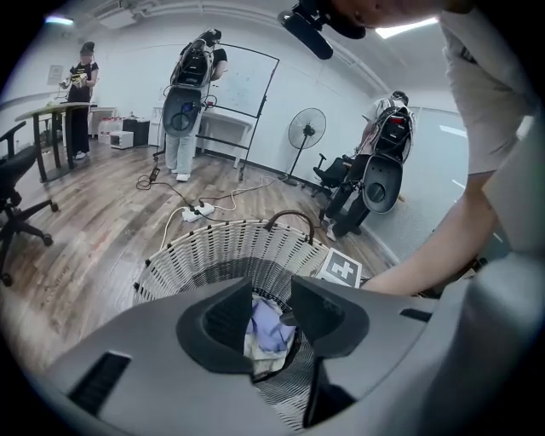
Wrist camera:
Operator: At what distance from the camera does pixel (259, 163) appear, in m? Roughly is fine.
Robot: 2.58 metres.
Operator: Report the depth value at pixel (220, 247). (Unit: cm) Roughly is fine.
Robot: 29 centimetres.
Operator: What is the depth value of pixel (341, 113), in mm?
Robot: 2148 millimetres.
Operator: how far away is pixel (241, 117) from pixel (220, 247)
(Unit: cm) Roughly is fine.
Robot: 204 centimetres.
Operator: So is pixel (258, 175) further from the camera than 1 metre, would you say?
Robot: Yes.
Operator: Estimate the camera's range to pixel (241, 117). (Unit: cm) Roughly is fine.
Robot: 159 centimetres.
